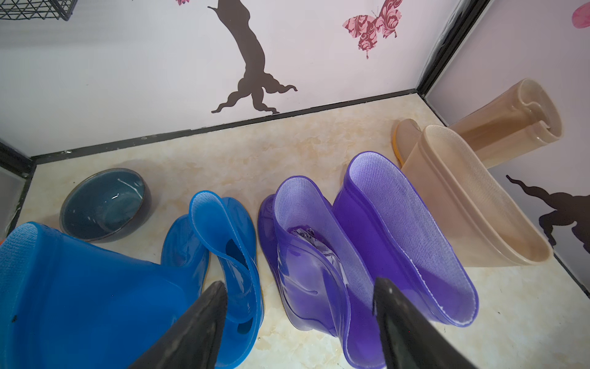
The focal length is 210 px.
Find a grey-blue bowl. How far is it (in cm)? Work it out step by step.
Pixel: (105, 204)
Endpoints: (87, 177), (121, 238)
Size in the image = √((121 − 87)² + (238 − 177)²) = 70 px
True size ≈ 14.1 cm
Depth = focal length × true size ÷ size in the image = 210 × 14.1 ÷ 70 = 42.3 cm
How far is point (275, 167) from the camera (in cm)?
53.5
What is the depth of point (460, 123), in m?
0.430
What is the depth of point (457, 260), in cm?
18.2
